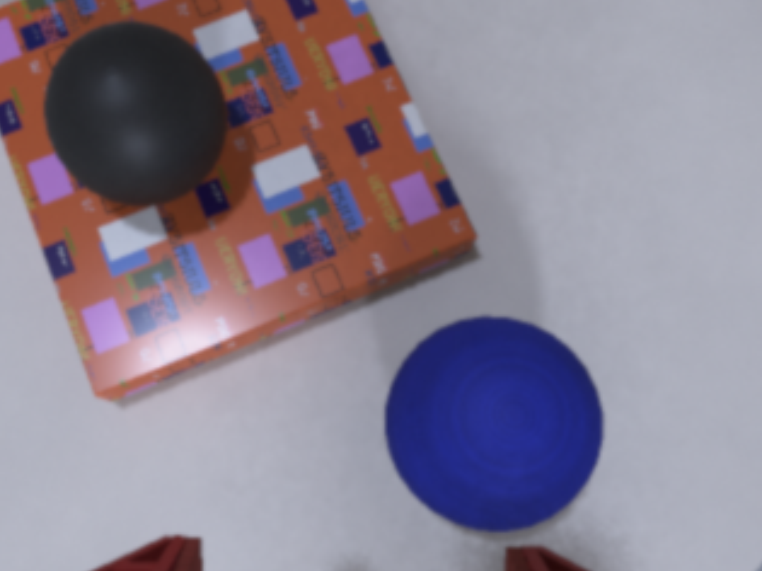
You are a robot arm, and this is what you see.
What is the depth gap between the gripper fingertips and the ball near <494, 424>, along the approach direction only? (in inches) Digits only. 3.3
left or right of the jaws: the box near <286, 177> left
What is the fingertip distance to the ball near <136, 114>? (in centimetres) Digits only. 14.7
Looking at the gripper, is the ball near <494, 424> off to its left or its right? right
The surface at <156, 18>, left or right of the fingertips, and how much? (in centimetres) left by 7.5
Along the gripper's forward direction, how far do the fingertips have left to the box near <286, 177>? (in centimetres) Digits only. 16.0
